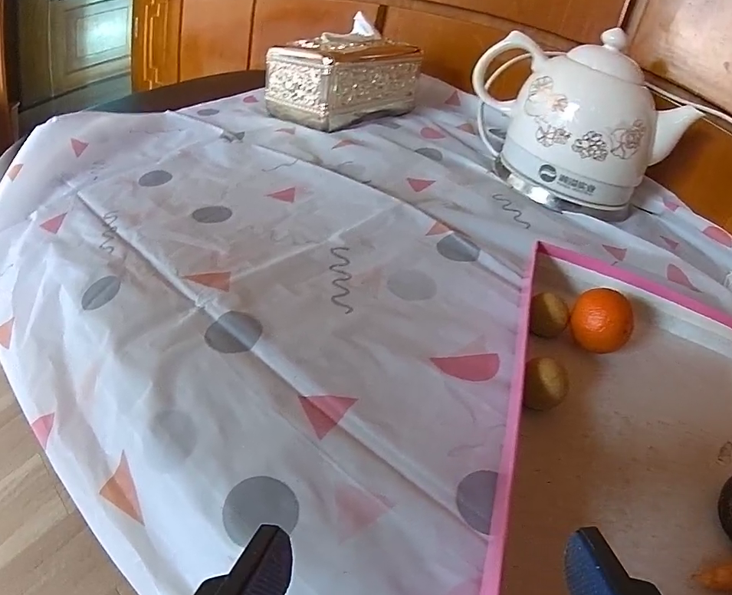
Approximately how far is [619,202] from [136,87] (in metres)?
2.59

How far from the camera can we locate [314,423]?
19.5cm

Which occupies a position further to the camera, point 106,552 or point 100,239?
point 100,239

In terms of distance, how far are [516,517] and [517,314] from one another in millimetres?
140

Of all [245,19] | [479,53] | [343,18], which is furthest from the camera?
[245,19]

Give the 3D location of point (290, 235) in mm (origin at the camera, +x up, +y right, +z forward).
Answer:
(44, -52, 322)

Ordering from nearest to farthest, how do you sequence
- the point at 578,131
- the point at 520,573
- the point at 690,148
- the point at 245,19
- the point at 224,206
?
the point at 520,573 → the point at 224,206 → the point at 578,131 → the point at 690,148 → the point at 245,19

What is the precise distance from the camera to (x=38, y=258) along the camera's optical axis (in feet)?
0.95

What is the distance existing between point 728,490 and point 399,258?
238 millimetres

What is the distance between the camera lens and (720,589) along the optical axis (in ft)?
0.43

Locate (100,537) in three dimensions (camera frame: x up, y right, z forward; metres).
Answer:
(-0.101, -0.129, 0.174)

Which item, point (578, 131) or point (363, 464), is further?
point (578, 131)

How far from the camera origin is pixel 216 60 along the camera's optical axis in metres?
1.03

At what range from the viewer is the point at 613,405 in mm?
220

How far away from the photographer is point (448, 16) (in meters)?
0.60

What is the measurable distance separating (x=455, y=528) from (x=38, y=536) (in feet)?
2.65

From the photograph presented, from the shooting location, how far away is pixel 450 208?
37.4cm

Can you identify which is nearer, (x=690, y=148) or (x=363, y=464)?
(x=363, y=464)

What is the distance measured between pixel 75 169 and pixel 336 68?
11.24 inches

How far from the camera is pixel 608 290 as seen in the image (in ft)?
0.79

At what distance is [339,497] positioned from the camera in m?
0.17

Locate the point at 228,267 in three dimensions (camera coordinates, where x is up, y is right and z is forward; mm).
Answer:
(21, -84, 282)

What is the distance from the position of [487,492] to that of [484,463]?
15 millimetres
